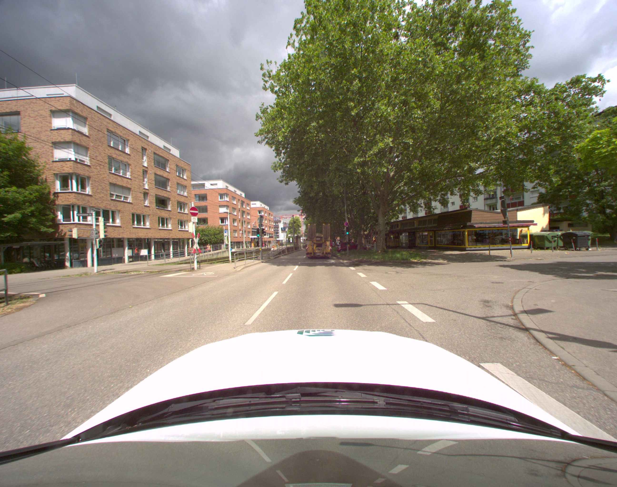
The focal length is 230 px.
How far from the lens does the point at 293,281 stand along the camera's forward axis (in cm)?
925

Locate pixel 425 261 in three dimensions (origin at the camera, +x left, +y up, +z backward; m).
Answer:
(-8.06, -1.34, -16.52)

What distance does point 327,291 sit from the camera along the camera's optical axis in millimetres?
7251

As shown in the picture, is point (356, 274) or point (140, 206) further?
point (140, 206)

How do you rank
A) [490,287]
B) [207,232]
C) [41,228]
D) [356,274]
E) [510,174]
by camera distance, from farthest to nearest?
[207,232] > [41,228] > [510,174] > [356,274] > [490,287]

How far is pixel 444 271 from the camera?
10716mm

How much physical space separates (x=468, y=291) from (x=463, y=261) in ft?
33.9

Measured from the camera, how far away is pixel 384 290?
7093 mm

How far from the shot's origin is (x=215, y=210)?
53.5 m

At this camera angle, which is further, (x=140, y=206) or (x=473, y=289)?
(x=140, y=206)

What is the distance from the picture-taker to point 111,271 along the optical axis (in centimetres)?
1541

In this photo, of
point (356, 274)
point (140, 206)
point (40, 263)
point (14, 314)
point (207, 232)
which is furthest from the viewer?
point (207, 232)

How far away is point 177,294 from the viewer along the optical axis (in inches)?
285

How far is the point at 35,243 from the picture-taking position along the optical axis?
18.5m

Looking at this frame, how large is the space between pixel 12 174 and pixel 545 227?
4504cm

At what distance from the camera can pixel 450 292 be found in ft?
21.8

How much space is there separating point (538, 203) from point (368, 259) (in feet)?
65.5

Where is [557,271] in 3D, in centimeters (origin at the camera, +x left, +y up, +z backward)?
(-999, -119, -942)

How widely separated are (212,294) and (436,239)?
25.6 m

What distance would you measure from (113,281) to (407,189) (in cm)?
2008

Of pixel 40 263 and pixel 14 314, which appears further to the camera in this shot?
pixel 40 263

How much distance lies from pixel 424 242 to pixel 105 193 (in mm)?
35256

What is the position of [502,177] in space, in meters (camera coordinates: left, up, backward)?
(-11.35, 3.83, -13.82)
